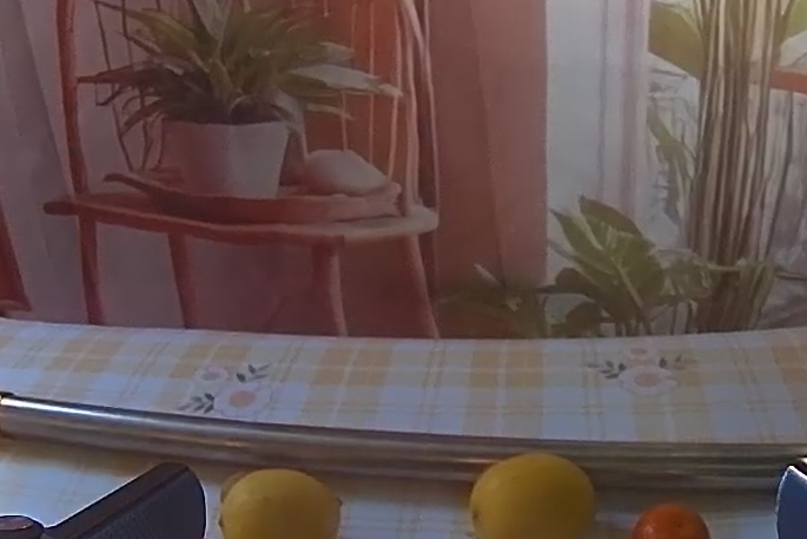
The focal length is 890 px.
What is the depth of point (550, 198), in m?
0.865
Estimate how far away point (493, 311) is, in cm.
93.4
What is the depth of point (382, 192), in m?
0.884
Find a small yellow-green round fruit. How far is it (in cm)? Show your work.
Position in the image: (529, 504)
Edges: (472, 527), (591, 487)
Span in pixels = √((591 − 472)² + (527 − 487)²) = 126 px
Actual span ≈ 6.2 cm
Distance = focal length × actual span / span in pixels = 890 × 6.2 / 126 = 43.8 cm
